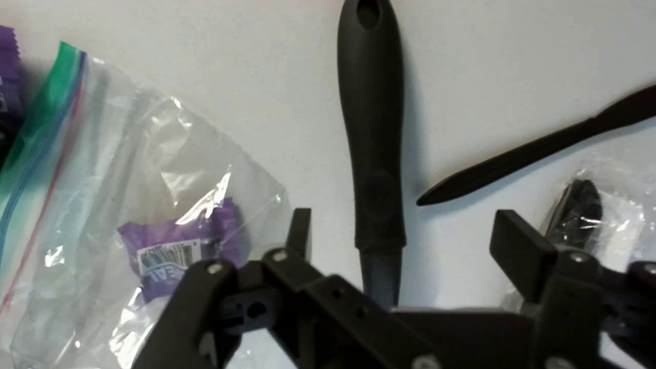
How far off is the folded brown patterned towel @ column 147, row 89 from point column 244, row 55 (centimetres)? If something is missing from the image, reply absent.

absent

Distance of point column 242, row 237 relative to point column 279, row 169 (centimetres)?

approx. 4.0cm

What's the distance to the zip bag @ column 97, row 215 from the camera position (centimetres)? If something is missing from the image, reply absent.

approx. 19.3cm

